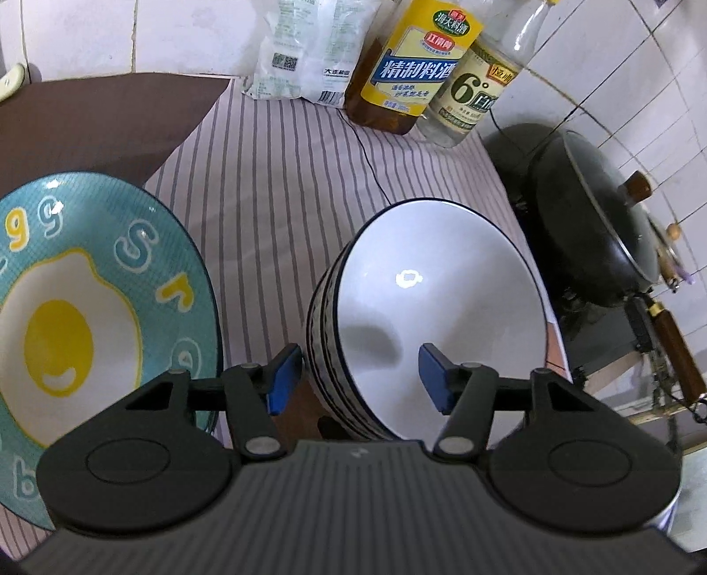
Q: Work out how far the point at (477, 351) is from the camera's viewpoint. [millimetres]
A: 179 millimetres
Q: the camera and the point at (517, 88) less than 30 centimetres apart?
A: nope
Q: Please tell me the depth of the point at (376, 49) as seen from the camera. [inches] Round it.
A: 11 inches
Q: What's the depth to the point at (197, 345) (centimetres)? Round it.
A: 15 centimetres
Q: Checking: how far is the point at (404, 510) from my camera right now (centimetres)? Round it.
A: 4 centimetres
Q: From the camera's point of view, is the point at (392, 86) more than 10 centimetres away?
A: yep
